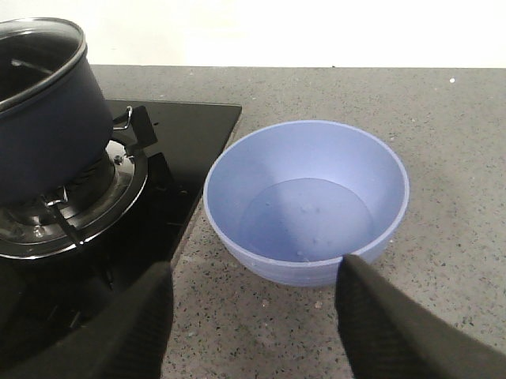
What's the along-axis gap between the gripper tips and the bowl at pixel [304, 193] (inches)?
Estimated 8.8in.
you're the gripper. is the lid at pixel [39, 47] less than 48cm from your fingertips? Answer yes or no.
yes
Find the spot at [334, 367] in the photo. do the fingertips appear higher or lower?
In the photo, the fingertips appear higher than the spot at [334, 367].
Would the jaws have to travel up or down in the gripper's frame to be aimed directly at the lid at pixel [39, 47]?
The gripper should go up.
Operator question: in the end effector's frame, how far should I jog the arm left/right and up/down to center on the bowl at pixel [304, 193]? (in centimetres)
Go 4.7cm right and 6.2cm down.
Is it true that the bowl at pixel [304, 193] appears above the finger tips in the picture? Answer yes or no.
Yes.
